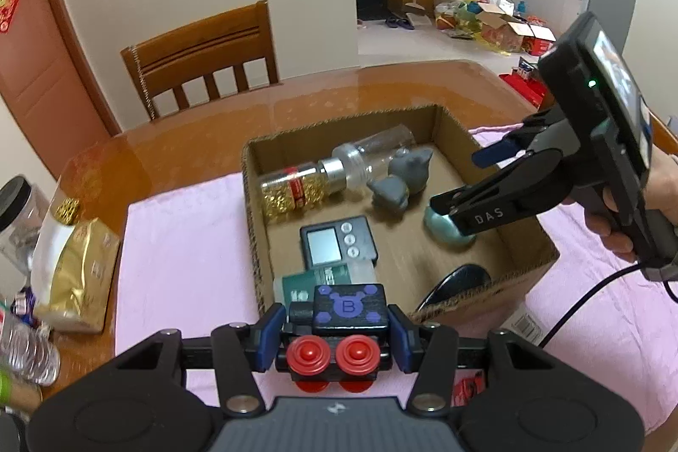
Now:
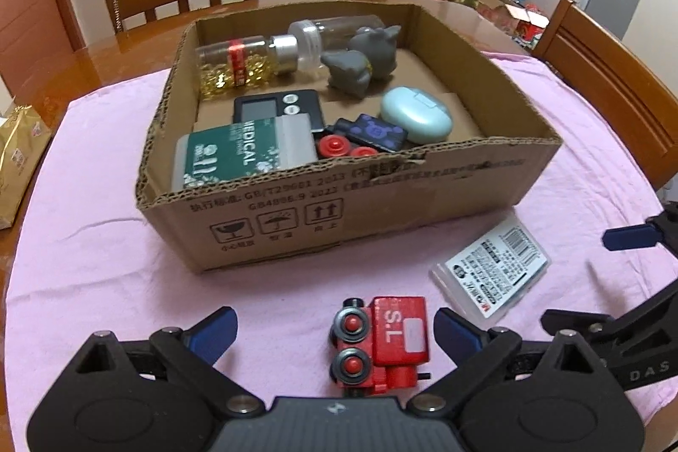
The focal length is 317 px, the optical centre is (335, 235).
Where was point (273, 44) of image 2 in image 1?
[323, 169]
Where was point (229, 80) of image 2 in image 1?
[291, 205]
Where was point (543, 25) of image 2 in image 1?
[546, 37]
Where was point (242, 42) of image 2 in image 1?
[297, 170]
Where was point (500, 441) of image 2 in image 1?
on the gripper
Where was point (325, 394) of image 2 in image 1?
hidden
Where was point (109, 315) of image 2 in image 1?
hidden
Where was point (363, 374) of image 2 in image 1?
hidden
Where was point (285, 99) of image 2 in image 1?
[342, 228]
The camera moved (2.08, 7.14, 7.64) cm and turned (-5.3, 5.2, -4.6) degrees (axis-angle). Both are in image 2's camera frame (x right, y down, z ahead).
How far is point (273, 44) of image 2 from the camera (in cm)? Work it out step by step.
Match in image 1: (323, 169)
Lens distortion: too large to triangulate
Estimated depth ≈ 24.2 cm
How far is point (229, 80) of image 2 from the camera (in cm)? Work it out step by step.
Match in image 1: (291, 205)
Lens distortion: too large to triangulate
Estimated depth ≈ 24.6 cm
